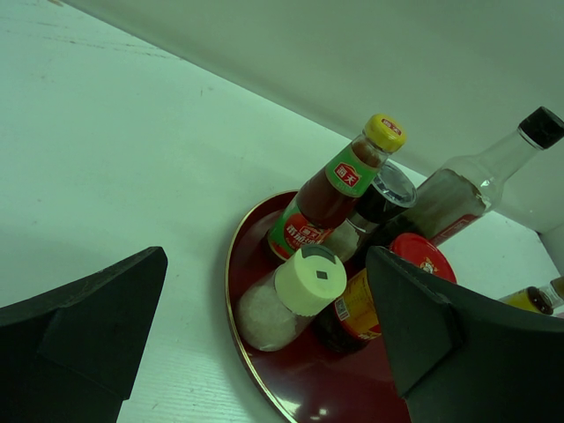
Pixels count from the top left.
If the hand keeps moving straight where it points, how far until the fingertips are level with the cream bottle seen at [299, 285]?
It's 3.6 cm.
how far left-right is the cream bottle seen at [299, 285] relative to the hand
About 2.2 cm to the right, I think.
